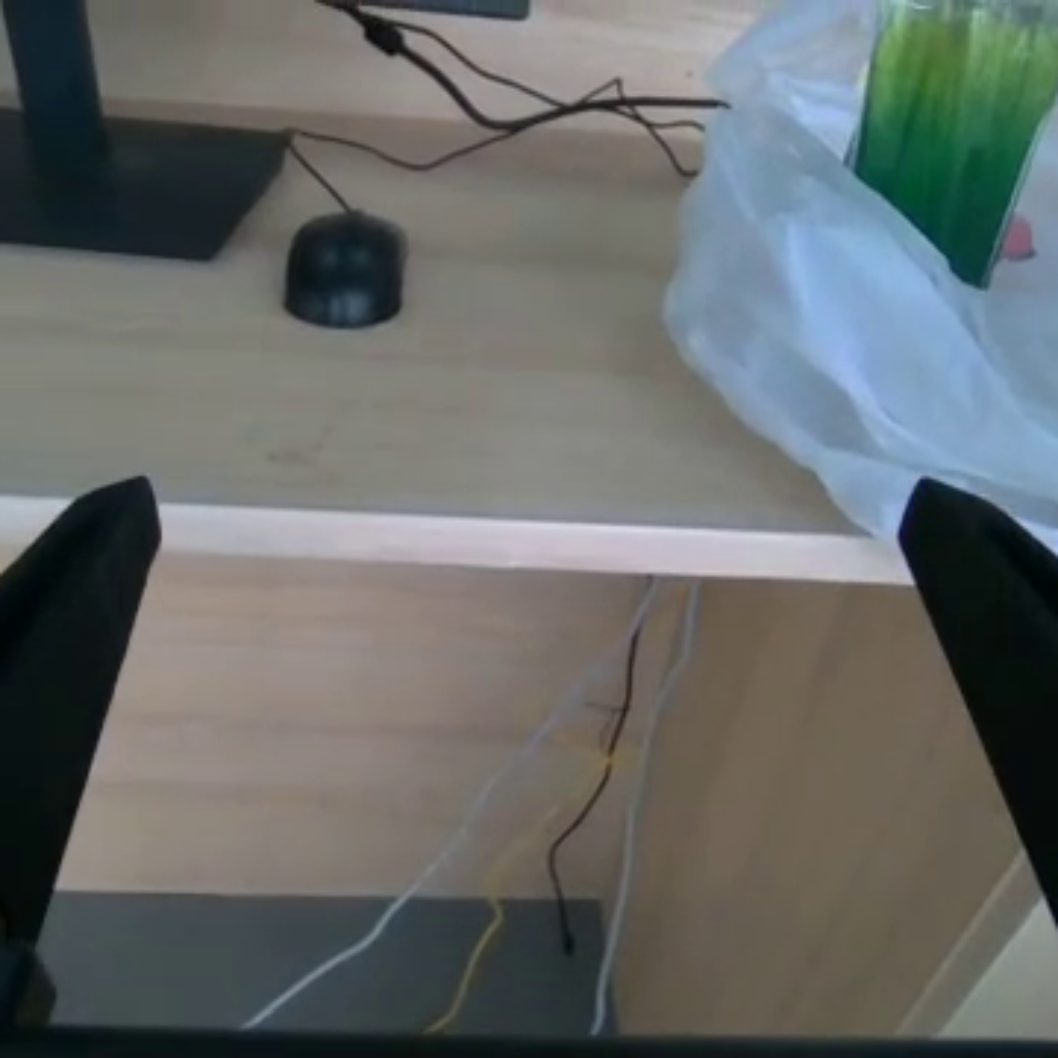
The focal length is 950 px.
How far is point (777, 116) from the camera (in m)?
0.378
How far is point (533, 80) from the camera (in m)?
0.674
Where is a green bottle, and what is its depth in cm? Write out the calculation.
Position in the image: (962, 119)
Edge pixels: (865, 77), (1031, 142)
Size in pixels = sqrt((1031 - 865)^2 + (142 - 77)^2) = 178 px
Real size: about 5.8 cm
Depth = focal length * real size / size in pixels = 950 * 5.8 / 178 = 31.0 cm
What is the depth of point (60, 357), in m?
0.360
